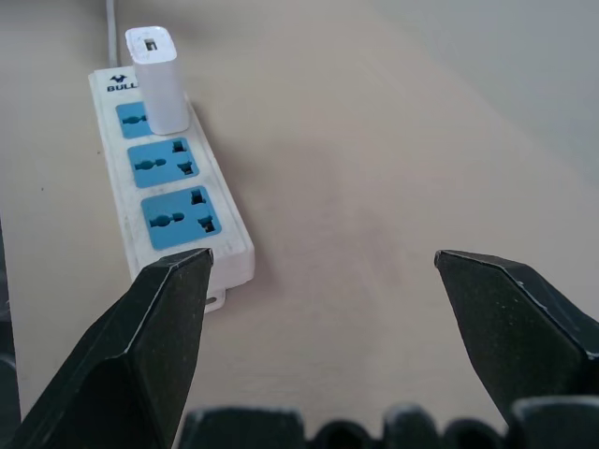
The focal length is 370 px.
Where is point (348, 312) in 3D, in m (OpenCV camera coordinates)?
(0.030, 0.048, 0.201)

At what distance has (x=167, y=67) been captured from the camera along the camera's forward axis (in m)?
0.202

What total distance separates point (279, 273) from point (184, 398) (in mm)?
135

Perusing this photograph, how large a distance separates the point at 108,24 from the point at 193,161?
234 millimetres

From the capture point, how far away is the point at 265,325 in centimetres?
19.4

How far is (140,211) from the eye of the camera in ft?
0.632

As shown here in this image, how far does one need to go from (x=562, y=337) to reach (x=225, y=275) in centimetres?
15.4

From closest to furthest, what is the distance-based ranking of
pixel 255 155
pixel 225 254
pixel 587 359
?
pixel 587 359
pixel 225 254
pixel 255 155

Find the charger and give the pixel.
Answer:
[157, 79]

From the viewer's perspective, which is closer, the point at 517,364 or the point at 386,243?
the point at 517,364

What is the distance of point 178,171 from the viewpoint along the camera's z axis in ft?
0.701

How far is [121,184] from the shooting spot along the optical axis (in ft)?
0.663

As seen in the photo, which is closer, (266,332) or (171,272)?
(171,272)

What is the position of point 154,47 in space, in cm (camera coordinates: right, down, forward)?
(-7.8, -9.9, 20.6)

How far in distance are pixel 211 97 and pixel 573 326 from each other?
0.959 feet

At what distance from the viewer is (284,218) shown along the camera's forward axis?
9.26 inches

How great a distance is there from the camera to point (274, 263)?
0.215 metres

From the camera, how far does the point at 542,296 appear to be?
0.220ft
